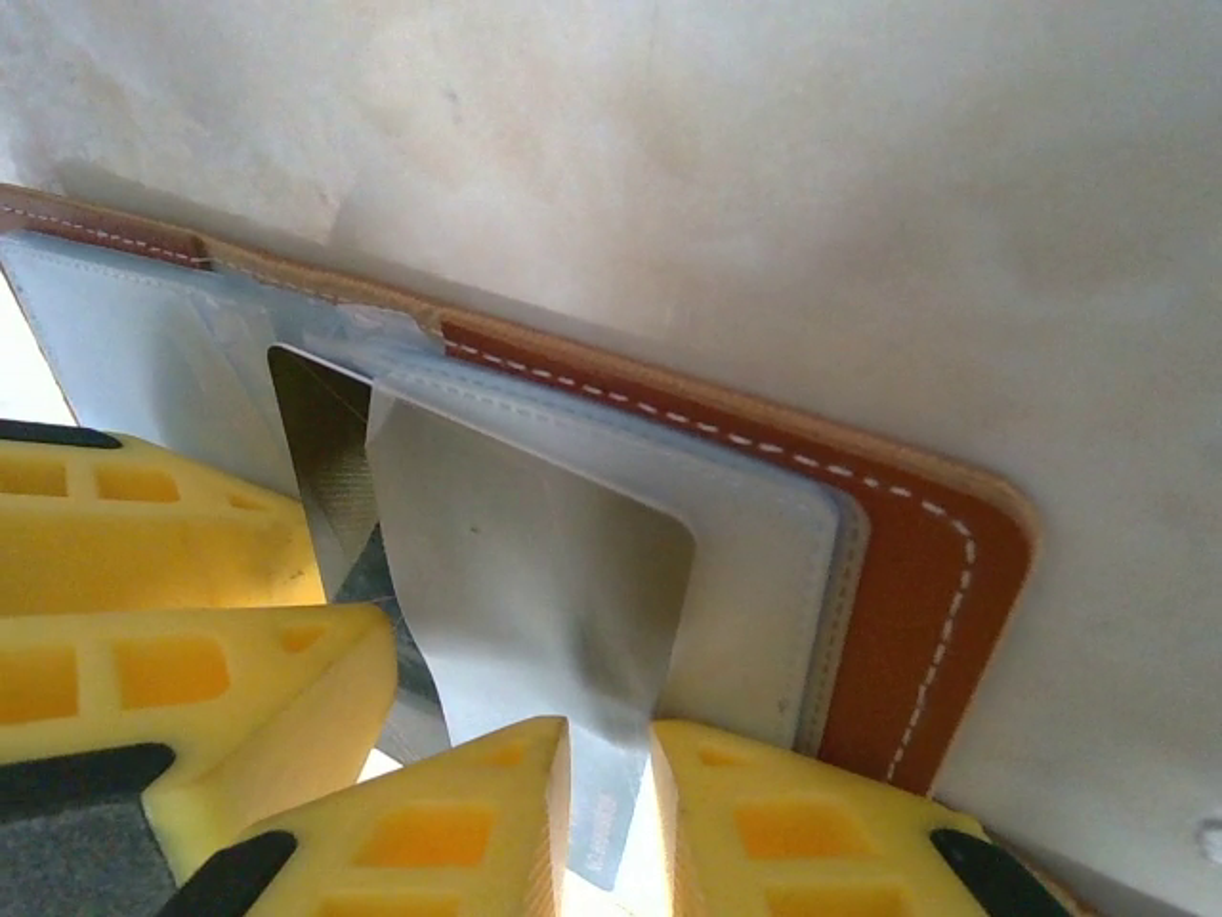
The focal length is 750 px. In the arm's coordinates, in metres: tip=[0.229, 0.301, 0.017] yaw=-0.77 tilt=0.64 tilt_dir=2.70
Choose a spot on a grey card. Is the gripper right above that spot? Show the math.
Grey card: pixel (537, 554)
Spot straight below the gripper: (624, 739)
Offset right in the image: about -0.012 m
Offset up in the image: about 0.026 m
Image right, in the arm's axes = (cos(yaw), sin(yaw)) = (cos(-0.77), sin(-0.77)) = (0.718, -0.696)
Image up, in the arm's axes = (-sin(yaw), cos(yaw)) = (0.696, 0.718)
Move = offset right * image right + offset up * image up = -0.012 * (0.718, -0.696) + 0.026 * (0.696, 0.718) = (0.009, 0.027) m
Target = tip + move = (0.229, 0.301) + (0.009, 0.027) = (0.238, 0.328) m
Distance to move = sqrt(0.009^2 + 0.027^2) = 0.028 m
Lined up (within 0.02 m)? 0.028 >= 0.02, so no
